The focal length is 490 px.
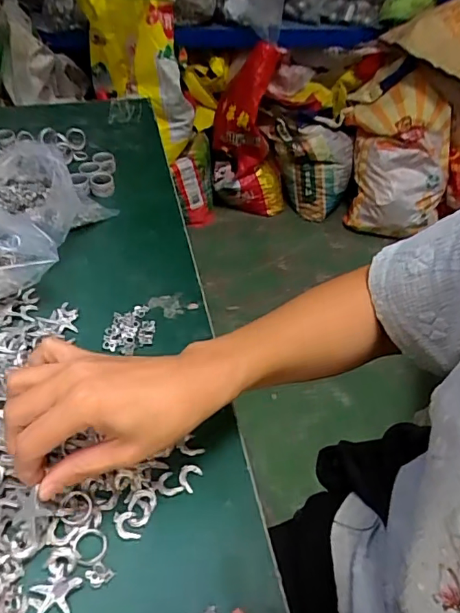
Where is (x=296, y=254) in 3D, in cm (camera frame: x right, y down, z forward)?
(23.3, -18.3, 171.3)

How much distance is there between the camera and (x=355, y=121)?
177.6 cm

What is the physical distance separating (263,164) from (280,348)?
155.5cm

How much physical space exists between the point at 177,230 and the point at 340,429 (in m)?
0.874

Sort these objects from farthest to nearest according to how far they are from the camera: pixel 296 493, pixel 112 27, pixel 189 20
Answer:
pixel 189 20 > pixel 112 27 > pixel 296 493

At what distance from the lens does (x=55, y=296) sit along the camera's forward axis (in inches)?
18.45

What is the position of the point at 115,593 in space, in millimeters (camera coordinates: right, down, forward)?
(-69, 172, 294)

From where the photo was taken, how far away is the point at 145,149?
2.224 feet

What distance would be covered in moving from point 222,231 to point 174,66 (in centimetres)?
60.0

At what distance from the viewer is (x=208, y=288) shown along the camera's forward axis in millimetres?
1594

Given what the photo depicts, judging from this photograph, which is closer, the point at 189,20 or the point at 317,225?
the point at 189,20

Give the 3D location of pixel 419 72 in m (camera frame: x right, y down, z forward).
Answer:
(0.621, -0.767, 1.610)

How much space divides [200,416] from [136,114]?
0.586 m

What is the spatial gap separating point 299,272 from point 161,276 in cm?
120.4

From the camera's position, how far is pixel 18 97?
1.374m

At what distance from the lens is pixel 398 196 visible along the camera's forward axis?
1.710 m

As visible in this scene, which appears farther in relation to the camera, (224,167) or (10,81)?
(224,167)

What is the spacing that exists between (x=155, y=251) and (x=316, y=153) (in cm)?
139.9

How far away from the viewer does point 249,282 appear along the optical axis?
1612 millimetres

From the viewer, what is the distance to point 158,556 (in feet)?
1.022

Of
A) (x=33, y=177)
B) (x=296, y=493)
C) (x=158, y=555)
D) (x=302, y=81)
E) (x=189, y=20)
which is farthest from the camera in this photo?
(x=302, y=81)

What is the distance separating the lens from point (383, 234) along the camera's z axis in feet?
5.810
